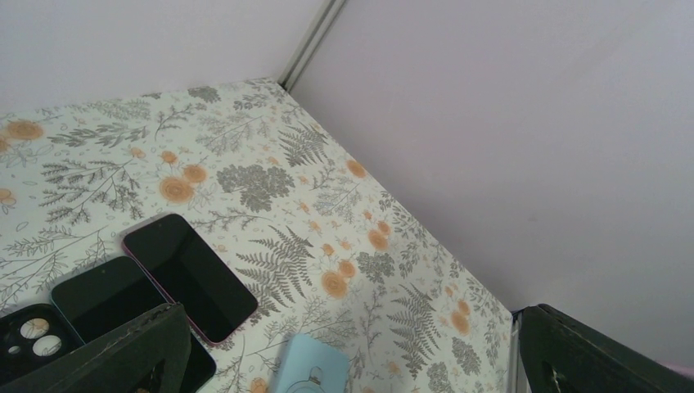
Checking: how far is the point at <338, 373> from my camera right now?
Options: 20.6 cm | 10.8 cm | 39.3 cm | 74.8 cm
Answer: 39.3 cm
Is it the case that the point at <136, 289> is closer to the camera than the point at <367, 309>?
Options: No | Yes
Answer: Yes
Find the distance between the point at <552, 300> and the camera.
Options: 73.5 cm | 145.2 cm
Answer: 73.5 cm
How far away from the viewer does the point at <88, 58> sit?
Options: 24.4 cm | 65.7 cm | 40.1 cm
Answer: 40.1 cm
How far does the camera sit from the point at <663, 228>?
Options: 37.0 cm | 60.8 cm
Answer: 60.8 cm
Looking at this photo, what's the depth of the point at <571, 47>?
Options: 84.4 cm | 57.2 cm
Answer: 57.2 cm
